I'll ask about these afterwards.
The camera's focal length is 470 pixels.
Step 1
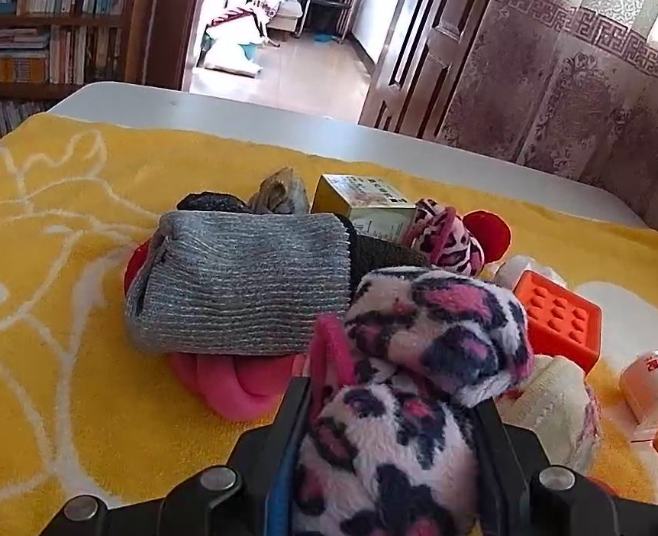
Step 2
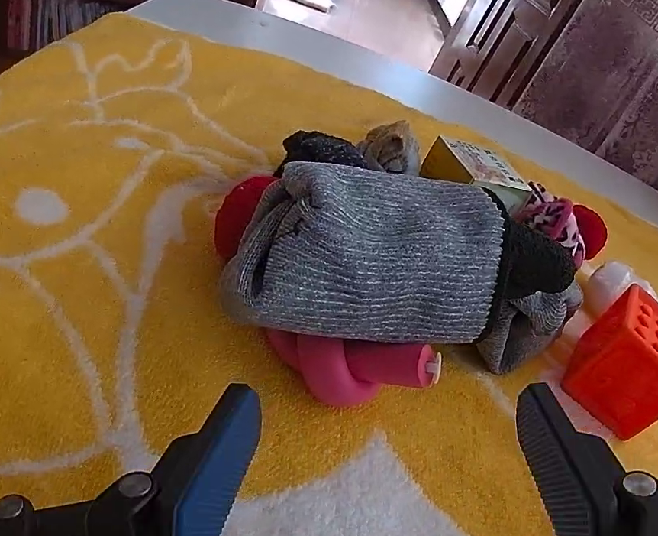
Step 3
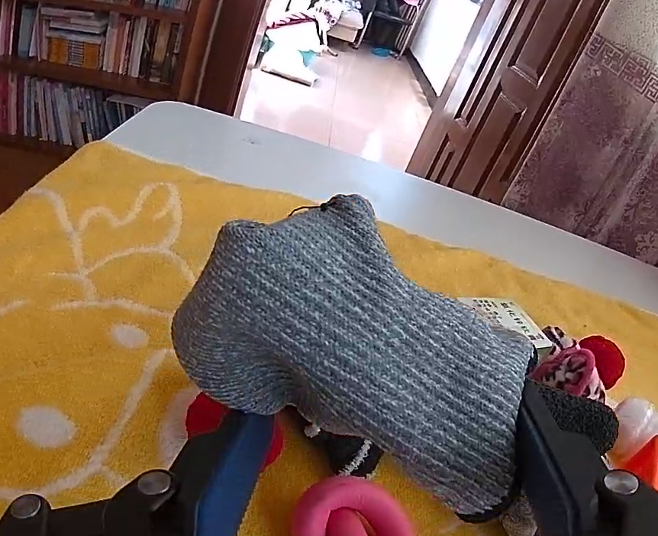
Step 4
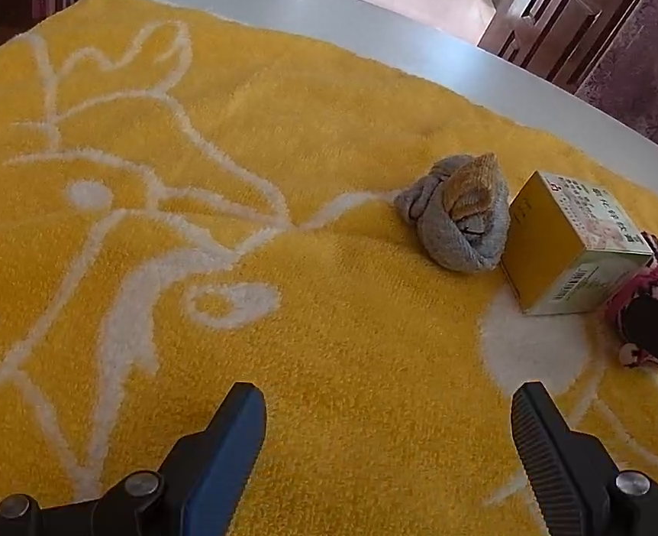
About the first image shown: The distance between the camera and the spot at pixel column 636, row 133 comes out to 56.8 cm.
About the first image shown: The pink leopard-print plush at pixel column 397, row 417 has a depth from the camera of 8.6 cm.
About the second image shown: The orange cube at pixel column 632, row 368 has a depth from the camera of 18.6 cm.
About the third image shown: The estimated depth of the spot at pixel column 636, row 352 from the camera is 35.1 cm.
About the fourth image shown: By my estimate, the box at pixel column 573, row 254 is 15.9 cm from the camera.
